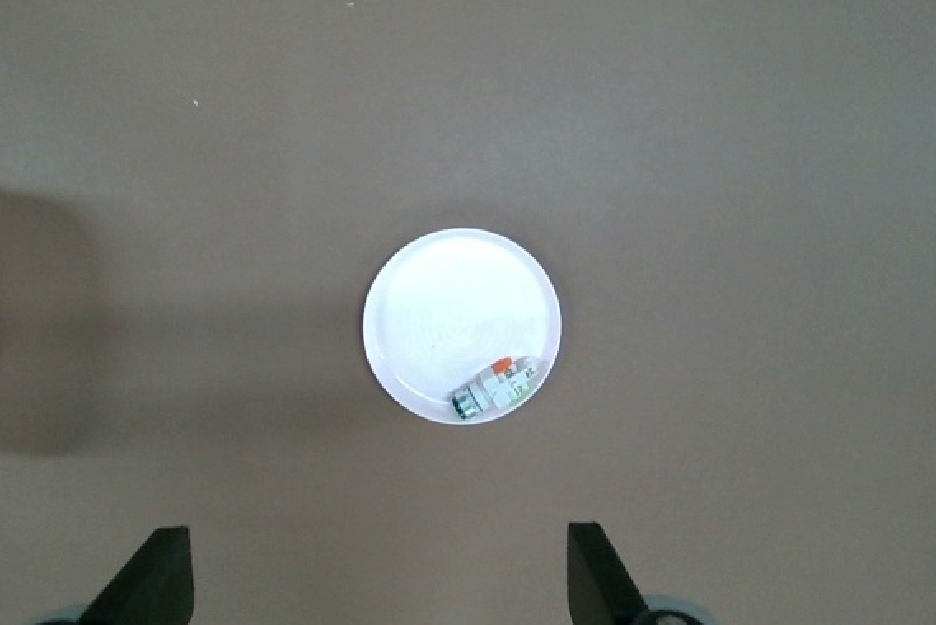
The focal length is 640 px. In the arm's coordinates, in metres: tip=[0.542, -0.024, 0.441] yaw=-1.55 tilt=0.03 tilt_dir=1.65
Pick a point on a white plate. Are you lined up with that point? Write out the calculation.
White plate: pixel (435, 319)
Where the gripper would land: (417, 312)
Offset right in the image ≈ 0.017 m
Offset up in the image ≈ -0.006 m
Image right, in the arm's axes = (cos(yaw), sin(yaw)) = (cos(-1.55), sin(-1.55)) = (0.021, -1.000)
Image up, in the arm's axes = (-sin(yaw), cos(yaw)) = (1.000, 0.021)
Move = offset right * image right + offset up * image up = 0.017 * (0.021, -1.000) + (-0.006) * (1.000, 0.021) = (-0.006, -0.017) m
Target = tip + move = (0.542, -0.024) + (-0.006, -0.017) = (0.536, -0.041) m
Length of the move = sqrt((-0.006)^2 + (-0.017)^2) = 0.018 m
Lined up (within 0.02 m)? 0.018 < 0.02, so yes
